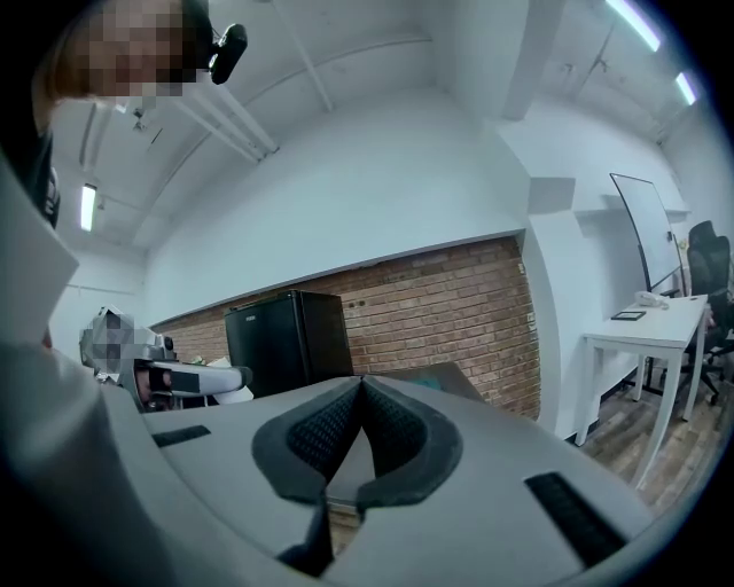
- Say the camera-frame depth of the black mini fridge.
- 524mm
